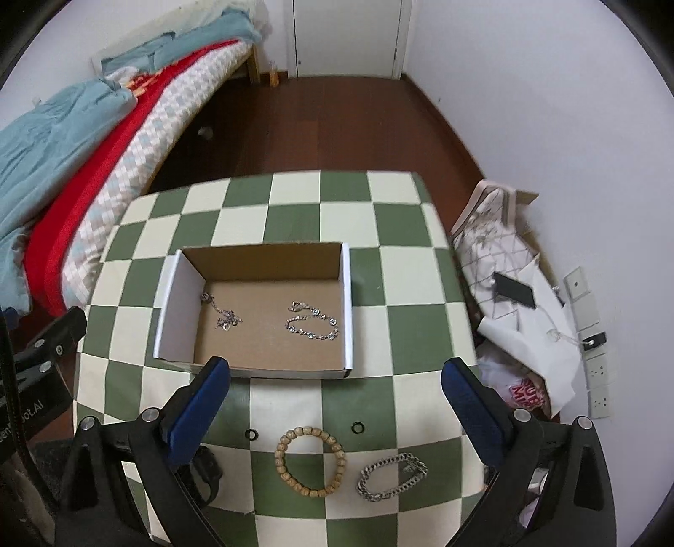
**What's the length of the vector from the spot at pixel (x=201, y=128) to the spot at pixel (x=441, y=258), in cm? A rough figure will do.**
162 cm

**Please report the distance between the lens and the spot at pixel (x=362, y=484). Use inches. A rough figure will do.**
8 in

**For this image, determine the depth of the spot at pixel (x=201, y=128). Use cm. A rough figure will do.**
123 cm

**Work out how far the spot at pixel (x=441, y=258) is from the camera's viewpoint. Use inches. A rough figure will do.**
13 in

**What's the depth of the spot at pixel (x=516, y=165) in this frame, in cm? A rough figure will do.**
72 cm

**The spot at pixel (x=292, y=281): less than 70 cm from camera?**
Yes

